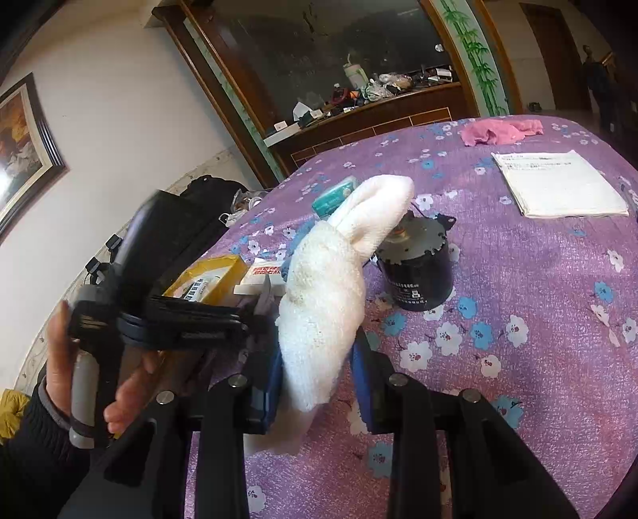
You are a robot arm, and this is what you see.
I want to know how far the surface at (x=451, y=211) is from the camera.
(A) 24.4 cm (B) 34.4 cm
A
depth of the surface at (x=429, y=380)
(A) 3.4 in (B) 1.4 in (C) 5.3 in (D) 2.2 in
C
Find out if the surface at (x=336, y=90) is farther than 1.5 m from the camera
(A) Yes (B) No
B
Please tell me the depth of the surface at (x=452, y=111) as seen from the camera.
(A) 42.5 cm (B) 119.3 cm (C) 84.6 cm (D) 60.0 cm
C
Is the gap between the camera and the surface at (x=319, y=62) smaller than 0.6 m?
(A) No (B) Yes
A
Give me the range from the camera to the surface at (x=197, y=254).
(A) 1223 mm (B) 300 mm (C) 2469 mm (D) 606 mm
A
